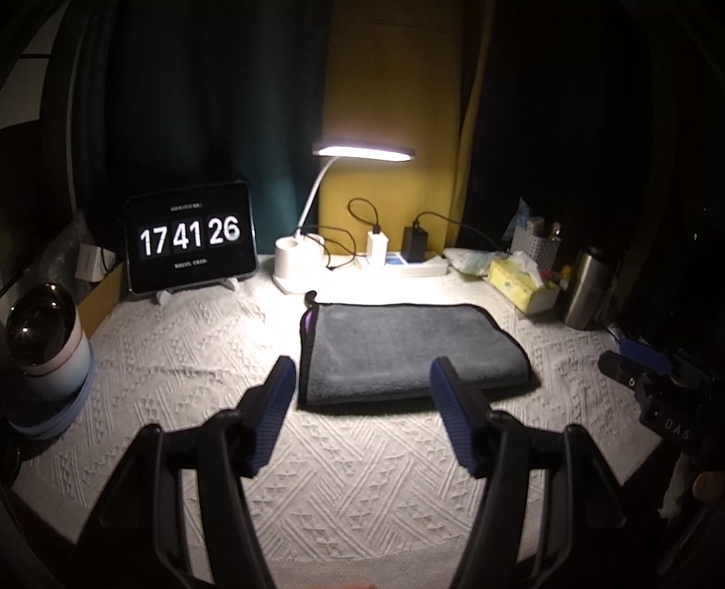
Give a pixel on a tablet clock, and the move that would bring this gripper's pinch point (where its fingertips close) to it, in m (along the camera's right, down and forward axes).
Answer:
(190, 243), offset (-0.303, -0.124, 0.291)

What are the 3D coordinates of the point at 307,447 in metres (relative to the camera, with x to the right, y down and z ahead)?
(-0.052, 0.150, 0.237)

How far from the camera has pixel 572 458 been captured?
0.05 metres

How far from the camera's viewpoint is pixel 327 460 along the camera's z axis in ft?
0.75

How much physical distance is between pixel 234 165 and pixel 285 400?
501mm

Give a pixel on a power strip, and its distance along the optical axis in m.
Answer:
(408,267), 0.550 m

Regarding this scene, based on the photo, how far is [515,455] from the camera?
0.05 meters

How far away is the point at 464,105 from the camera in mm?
411

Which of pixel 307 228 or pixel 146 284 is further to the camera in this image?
pixel 307 228

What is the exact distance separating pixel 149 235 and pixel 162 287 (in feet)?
0.32

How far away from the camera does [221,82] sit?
357mm

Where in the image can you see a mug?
[45, 344]

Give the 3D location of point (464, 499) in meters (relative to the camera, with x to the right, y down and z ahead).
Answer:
(0.097, 0.193, 0.193)

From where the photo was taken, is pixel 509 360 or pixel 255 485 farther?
pixel 509 360

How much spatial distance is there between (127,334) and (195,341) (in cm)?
13.0

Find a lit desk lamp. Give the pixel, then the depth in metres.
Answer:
(298, 262), 0.480 metres

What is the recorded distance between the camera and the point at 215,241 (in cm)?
44.6

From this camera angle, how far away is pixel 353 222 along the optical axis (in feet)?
1.83

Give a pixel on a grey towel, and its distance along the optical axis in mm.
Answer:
(408,349), 365 mm

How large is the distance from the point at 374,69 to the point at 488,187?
1.275 ft

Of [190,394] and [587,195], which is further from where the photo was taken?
[587,195]

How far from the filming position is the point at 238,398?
0.27 meters
